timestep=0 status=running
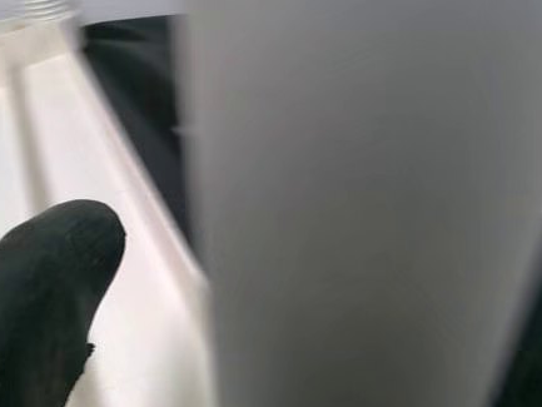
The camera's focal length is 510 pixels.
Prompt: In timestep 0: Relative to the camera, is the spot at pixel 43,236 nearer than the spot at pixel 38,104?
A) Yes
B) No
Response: A

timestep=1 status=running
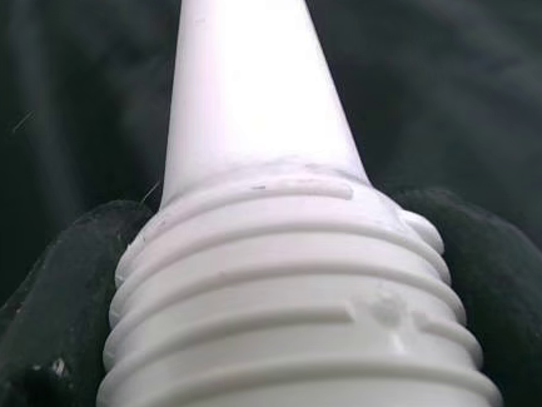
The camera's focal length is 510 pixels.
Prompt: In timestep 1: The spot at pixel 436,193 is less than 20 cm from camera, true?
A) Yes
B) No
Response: A

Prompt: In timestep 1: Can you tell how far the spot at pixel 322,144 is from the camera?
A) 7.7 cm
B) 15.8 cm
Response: A

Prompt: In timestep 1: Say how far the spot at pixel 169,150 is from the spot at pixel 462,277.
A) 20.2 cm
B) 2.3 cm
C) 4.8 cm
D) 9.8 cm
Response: C

